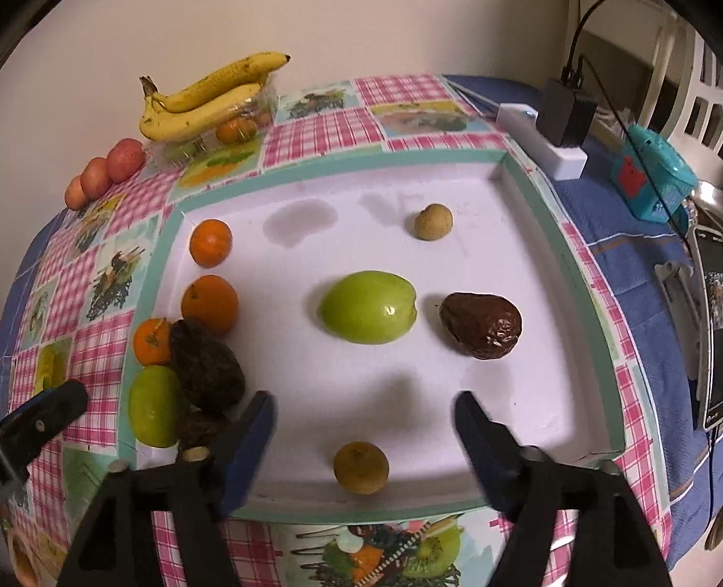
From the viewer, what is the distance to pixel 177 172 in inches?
12.13

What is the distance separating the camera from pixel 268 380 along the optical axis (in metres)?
0.158

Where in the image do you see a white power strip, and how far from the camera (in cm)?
[562,161], 21.2 cm

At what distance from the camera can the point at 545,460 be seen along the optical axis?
59 mm

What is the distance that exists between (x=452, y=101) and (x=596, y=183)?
0.688ft

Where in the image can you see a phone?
(716,325)

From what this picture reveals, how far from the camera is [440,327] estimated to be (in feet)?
0.534

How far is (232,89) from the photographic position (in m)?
0.280

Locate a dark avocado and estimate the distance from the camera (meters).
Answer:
[481,325], 0.133 meters

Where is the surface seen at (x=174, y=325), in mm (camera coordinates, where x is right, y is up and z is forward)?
(-102, -15, 137)

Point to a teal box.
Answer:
[655,174]

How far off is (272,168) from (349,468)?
256 mm

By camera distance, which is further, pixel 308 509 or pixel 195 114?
pixel 195 114

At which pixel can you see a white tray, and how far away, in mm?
[459,190], 217 mm

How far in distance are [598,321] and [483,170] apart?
153mm

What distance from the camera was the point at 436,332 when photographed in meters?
0.162

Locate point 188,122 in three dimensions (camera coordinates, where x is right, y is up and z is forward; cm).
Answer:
(-20.5, 21.0, 26.4)

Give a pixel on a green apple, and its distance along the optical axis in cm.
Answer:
(154, 405), 12.4 cm

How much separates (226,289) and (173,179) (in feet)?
0.813

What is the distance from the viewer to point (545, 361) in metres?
0.145

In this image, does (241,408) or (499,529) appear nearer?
(499,529)

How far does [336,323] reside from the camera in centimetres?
14.7

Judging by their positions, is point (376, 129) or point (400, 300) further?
point (376, 129)
